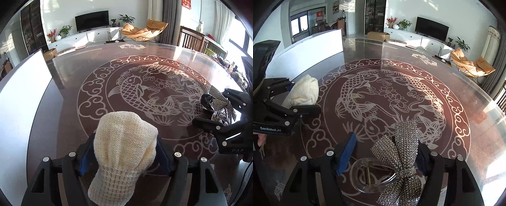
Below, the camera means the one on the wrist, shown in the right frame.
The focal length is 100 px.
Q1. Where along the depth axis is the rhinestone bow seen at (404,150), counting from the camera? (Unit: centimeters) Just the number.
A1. 8

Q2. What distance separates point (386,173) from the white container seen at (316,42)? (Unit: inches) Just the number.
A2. 15

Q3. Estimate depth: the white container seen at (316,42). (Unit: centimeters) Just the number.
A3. 21

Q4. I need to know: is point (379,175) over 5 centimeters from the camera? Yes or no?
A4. Yes

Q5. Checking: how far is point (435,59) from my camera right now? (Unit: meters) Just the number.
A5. 0.35

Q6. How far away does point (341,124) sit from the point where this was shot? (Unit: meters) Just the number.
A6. 0.14

